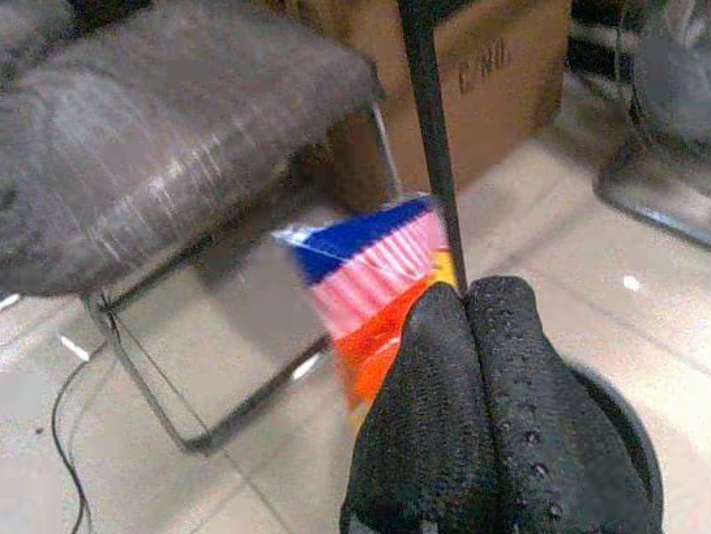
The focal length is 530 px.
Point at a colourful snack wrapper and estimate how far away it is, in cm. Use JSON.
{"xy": [372, 282], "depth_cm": 11.5}
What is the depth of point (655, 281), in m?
0.911
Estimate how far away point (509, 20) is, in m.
0.888
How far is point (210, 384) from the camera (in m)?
0.885
